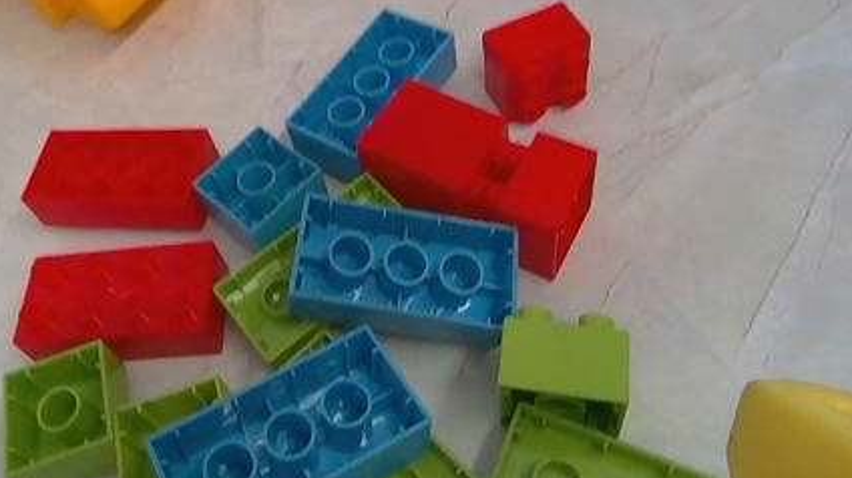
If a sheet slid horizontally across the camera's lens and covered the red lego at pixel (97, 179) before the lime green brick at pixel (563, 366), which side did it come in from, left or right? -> Left
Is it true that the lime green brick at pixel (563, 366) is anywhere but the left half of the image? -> Yes
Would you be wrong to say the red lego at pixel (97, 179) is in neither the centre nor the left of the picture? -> Yes
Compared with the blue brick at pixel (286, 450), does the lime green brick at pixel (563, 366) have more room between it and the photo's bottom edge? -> Yes
